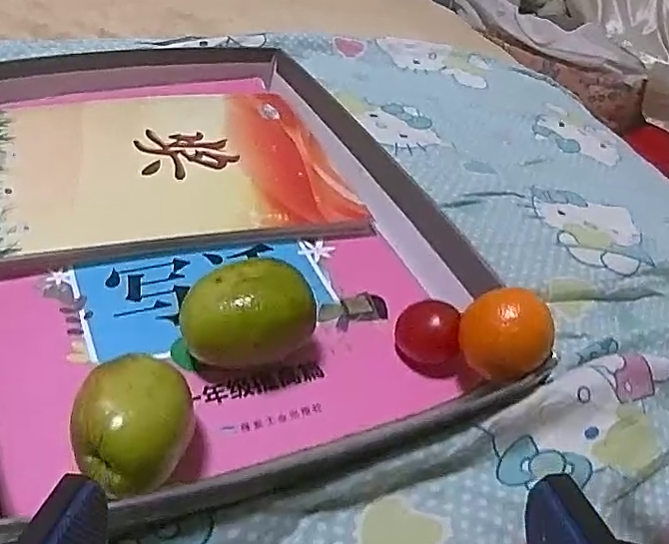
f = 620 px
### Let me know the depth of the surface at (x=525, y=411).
That's 0.233 metres.

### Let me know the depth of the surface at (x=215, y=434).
That's 0.214 metres.

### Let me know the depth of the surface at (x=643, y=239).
That's 0.398 metres.

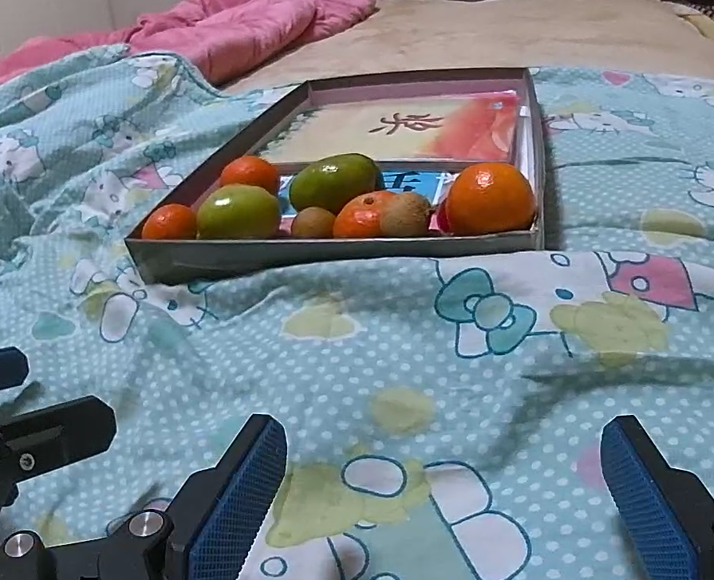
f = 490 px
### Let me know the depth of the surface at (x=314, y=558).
That's 0.134 metres.

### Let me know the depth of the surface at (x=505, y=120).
That's 0.353 metres.

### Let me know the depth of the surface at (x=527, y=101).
That's 0.378 metres.

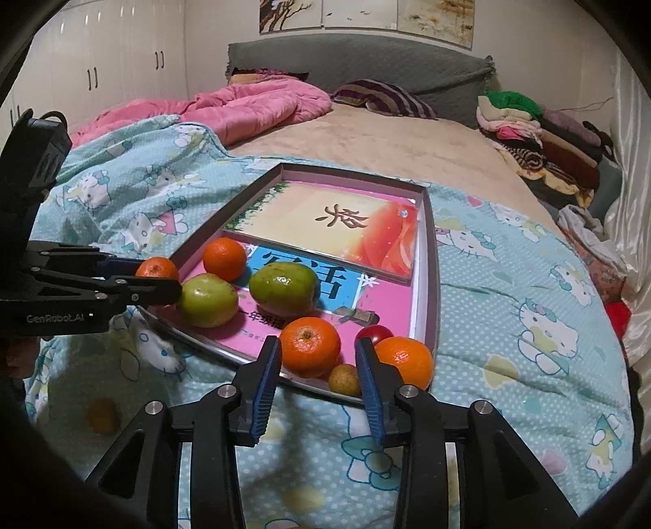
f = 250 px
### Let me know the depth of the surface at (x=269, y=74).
That's 1.480 metres.

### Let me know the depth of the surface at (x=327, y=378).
That's 0.146 metres.

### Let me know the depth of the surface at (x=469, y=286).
That's 0.219 metres.

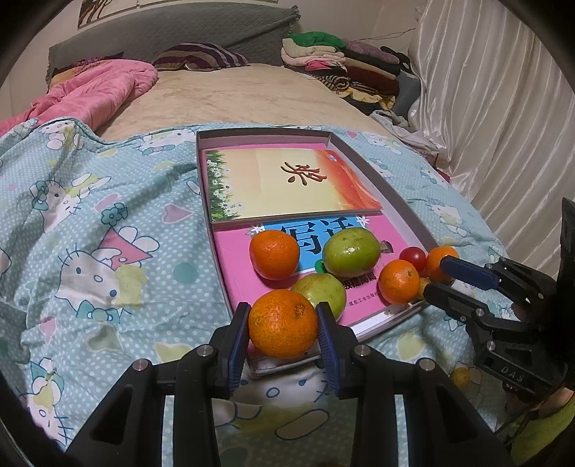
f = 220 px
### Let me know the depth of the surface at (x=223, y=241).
That's 0.189 metres.

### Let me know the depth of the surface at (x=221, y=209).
That's 0.199 metres.

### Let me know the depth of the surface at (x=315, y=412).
That's 0.108 metres.

